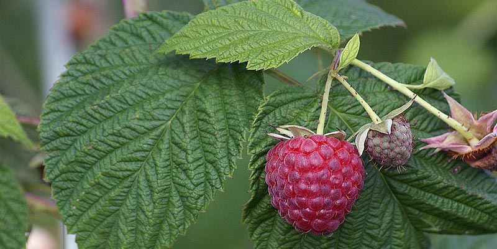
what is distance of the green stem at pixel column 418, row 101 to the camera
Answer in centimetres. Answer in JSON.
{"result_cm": 15.9}
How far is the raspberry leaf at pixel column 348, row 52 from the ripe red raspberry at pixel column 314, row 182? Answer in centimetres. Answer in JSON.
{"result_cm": 2.8}
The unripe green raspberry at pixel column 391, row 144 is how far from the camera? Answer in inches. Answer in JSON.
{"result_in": 5.9}
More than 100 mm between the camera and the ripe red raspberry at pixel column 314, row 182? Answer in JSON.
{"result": true}
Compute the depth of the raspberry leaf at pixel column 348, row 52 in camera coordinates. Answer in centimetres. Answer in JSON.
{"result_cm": 15.6}
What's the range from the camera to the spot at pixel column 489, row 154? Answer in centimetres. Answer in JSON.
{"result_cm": 16.1}
